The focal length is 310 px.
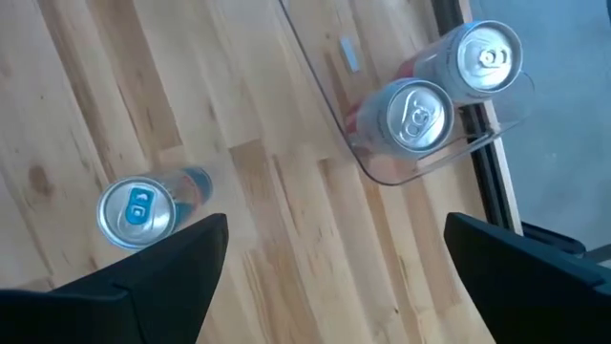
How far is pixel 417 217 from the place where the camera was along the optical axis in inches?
14.86

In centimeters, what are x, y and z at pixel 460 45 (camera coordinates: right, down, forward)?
(11.4, -9.8, 23.6)

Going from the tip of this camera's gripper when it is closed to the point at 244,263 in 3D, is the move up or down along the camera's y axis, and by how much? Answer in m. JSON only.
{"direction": "down", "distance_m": 0.086}

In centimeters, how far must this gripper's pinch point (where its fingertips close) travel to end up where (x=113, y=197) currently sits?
17.8

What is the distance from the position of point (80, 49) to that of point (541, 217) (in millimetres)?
1649

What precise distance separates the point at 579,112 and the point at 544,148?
0.219 meters

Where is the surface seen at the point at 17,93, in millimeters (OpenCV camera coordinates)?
(-301, -81, 314)

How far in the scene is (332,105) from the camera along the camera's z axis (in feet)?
1.160

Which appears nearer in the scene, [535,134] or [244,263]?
[244,263]

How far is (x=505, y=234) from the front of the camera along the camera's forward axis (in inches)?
3.37

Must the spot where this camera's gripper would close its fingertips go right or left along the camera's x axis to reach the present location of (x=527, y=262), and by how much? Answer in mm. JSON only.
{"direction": "right", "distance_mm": 40}

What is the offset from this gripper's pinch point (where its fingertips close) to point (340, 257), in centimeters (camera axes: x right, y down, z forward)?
(2.4, 8.3, 26.1)

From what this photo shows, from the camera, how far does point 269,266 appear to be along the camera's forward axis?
14.22 inches

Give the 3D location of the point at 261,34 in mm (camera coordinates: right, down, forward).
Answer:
(-55, -151, 338)

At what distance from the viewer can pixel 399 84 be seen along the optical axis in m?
0.238

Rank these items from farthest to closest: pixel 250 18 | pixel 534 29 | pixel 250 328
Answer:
pixel 534 29 > pixel 250 328 > pixel 250 18

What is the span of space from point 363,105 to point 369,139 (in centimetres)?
3.6

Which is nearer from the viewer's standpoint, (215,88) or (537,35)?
(215,88)

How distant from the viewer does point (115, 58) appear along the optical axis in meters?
0.322

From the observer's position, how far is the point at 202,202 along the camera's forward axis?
319 mm

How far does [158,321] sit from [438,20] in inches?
15.80

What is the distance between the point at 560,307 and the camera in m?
0.063

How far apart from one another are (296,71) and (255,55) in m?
0.048

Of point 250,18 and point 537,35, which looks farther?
point 537,35

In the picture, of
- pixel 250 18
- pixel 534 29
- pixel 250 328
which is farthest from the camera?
pixel 534 29

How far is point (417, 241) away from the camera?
380mm

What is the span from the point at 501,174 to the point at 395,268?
0.171 metres
